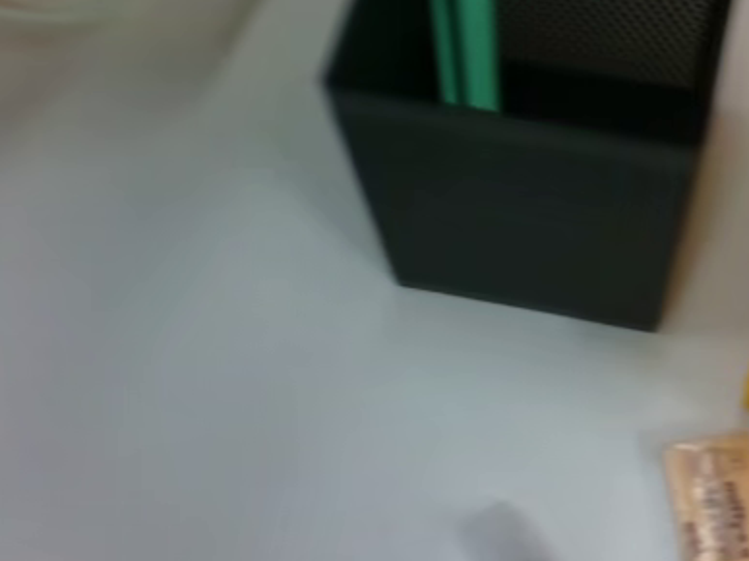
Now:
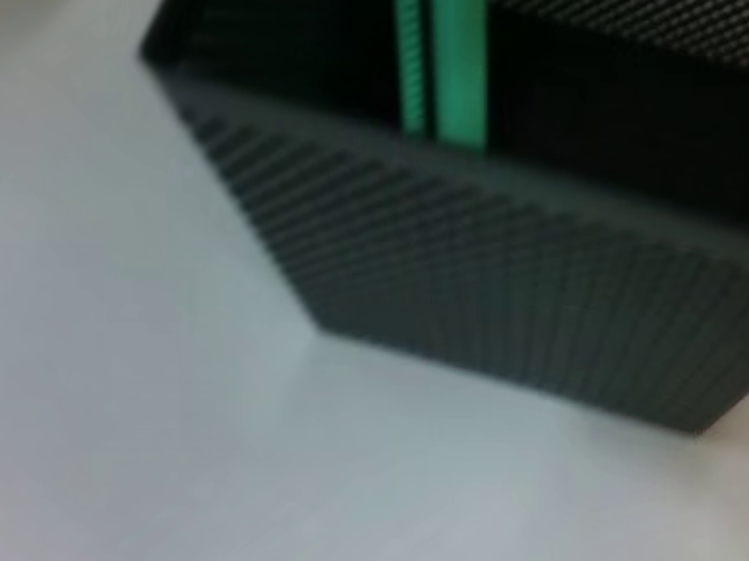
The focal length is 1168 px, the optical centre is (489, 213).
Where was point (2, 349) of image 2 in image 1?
[187, 308]
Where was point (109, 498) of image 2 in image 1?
[266, 398]
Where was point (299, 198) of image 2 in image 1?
[394, 163]
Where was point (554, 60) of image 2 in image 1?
[543, 91]
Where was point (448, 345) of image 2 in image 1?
[484, 275]
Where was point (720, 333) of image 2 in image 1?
[641, 223]
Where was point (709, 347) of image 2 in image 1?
[638, 237]
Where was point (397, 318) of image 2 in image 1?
[451, 256]
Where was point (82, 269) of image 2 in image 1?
[234, 253]
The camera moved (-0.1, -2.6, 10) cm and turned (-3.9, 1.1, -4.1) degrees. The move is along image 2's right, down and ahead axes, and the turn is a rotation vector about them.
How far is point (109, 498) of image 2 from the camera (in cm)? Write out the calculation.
Match in image 1: (266, 398)
Lens distortion: small
Without the rotation = (266, 398) rotated by (3.9, -1.1, 4.1) degrees = (235, 301)
Shift in y = 301 − 498 = -197 px
Pixels from centre = 301 − 213 = 88 px
Depth = (focal length × move down − pixels from centre × move ahead) ÷ shift = (1168 × (-2.6) − 88 × 10) ÷ (-197) = (-3036.8 − 880) ÷ (-197) = -3916.8 ÷ (-197) = 19.9 cm
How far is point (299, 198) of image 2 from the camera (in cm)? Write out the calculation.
Match in image 1: (394, 163)
Lens distortion: small
Without the rotation = (394, 163) rotated by (3.9, -1.1, 4.1) degrees = (378, 75)
Shift in y = 75 − 198 = -123 px
Pixels from centre = 75 − 213 = -138 px
Depth = (focal length × move down − pixels from centre × move ahead) ÷ shift = (1168 × (-2.6) − (-138) × 10) ÷ (-123) = (-3036.8 − (-1380)) ÷ (-123) = -1656.8 ÷ (-123) = 13.5 cm
